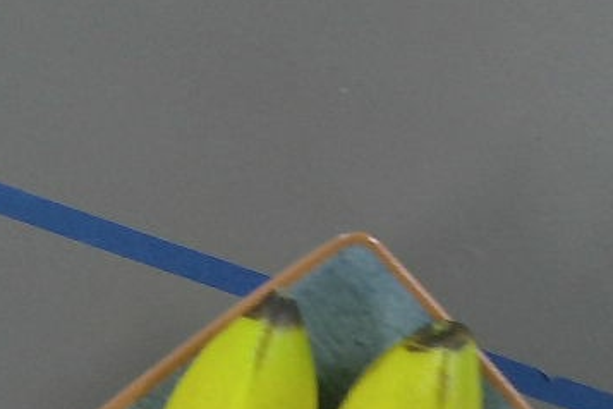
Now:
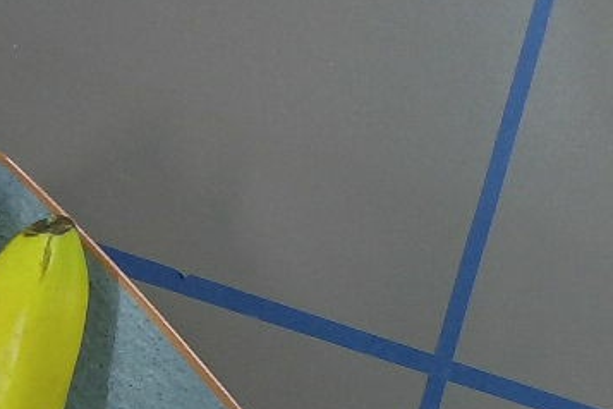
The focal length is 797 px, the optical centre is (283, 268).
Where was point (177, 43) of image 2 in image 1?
[535, 76]
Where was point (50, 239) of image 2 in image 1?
[446, 357]
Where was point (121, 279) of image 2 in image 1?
[516, 404]
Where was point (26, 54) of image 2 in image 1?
[351, 97]
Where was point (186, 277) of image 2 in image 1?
[547, 378]
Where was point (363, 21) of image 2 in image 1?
out of view
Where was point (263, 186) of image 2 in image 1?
out of view
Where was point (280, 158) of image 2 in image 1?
out of view
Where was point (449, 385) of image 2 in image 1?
out of view
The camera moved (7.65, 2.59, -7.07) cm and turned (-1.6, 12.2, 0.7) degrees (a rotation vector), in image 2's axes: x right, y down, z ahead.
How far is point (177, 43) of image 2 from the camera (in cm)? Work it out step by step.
In image 1: (535, 76)
Lens distortion: small
Without the rotation = (535, 76) rotated by (1.6, -12.2, -0.7) degrees = (356, 59)
Disparity in x = 356 − 177 = 179 px
Pixels from centre = 356 − 283 = 73 px
Depth = (focal length × move right − pixels from centre × move ahead) ÷ disparity = (797 × 7.65 − 73 × (-7.07)) ÷ 179 = (6097.05 − (-516.11)) ÷ 179 = 6613.16 ÷ 179 = 36.9 cm
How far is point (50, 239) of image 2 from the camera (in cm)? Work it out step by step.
In image 1: (446, 357)
Lens distortion: small
Without the rotation = (446, 357) rotated by (1.6, -12.2, -0.7) degrees = (275, 332)
Disparity in x = 275 − 50 = 225 px
Pixels from centre = 275 − 283 = -8 px
Depth = (focal length × move right − pixels from centre × move ahead) ÷ disparity = (797 × 7.65 − (-8) × (-7.07)) ÷ 225 = (6097.05 − 56.56) ÷ 225 = 6040.49 ÷ 225 = 26.8 cm
